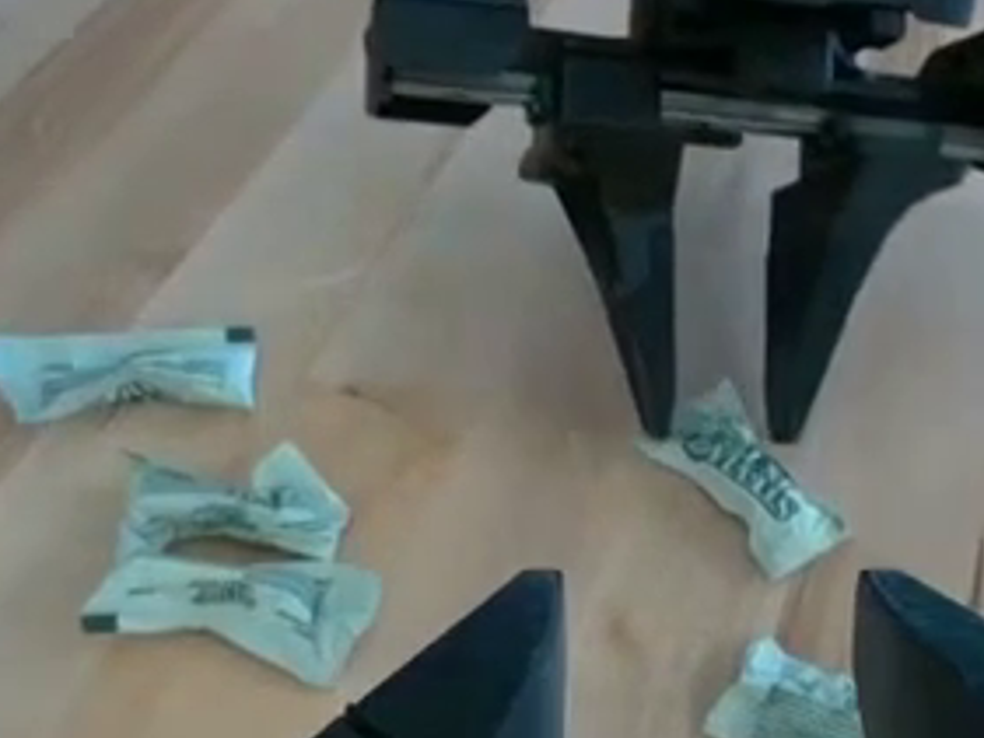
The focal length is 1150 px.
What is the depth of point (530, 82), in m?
0.249
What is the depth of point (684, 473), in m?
0.286
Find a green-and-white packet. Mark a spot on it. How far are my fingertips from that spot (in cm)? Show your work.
Where the fingertips would meet: at (736, 633), depth ~ 10.9 cm
Green-and-white packet: at (288, 512), depth ~ 25.0 cm
Ahead = object depth - fingertip depth = 25.0 - 10.9 = 14.1 cm
Right of the fingertips ~ -8.4 cm
Down from the fingertips ~ -0.2 cm
Distance = sqrt(ahead**2 + right**2 + down**2) = sqrt(14.1**2 + (-8.4)**2 + (-0.2)**2) = 16.4 cm
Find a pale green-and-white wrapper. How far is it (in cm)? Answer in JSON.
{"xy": [61, 375], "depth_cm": 26.5}
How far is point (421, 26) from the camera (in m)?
0.235
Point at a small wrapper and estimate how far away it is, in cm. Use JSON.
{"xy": [786, 711], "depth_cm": 24.7}
